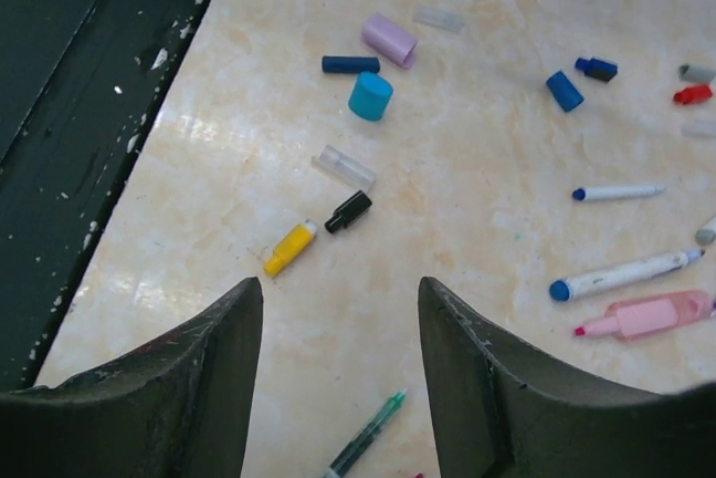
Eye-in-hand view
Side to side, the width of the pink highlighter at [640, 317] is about 2.4 centimetres.
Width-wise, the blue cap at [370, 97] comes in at 2.5 centimetres.
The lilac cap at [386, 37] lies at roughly 34.9 centimetres from the camera.
